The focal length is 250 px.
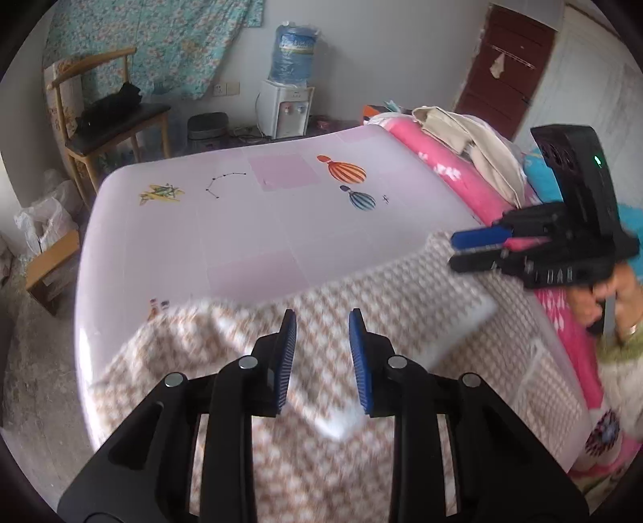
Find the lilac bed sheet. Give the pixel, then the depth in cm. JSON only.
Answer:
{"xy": [241, 241], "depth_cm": 26.8}

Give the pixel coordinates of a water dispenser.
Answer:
(287,108)

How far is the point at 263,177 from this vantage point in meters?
0.35

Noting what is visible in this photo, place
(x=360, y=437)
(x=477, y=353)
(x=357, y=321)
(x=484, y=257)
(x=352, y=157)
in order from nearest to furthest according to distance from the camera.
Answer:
1. (x=357, y=321)
2. (x=360, y=437)
3. (x=484, y=257)
4. (x=477, y=353)
5. (x=352, y=157)

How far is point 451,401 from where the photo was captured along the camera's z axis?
62 mm

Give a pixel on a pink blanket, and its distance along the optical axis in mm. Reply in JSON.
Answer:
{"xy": [445, 173], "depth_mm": 445}

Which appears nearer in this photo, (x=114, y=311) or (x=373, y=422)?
(x=373, y=422)

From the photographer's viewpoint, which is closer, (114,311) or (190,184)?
(114,311)

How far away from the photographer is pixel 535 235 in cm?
16.6

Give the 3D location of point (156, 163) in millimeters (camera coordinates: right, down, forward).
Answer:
(-283, -160, 328)

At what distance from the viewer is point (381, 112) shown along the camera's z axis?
905 mm

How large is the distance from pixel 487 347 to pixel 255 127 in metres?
1.75

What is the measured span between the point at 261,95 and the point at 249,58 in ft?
0.91

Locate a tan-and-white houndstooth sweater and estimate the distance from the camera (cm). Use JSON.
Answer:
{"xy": [381, 301], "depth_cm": 20.2}

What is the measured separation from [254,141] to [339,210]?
1319 millimetres

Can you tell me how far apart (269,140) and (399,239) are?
1.39m

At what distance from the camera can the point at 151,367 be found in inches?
5.46

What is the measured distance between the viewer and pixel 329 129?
5.465ft

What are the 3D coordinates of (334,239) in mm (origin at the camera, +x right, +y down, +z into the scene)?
(14, -21, 299)

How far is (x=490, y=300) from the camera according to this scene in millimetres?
222

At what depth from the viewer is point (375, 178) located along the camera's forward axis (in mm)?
400

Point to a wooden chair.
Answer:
[124, 132]
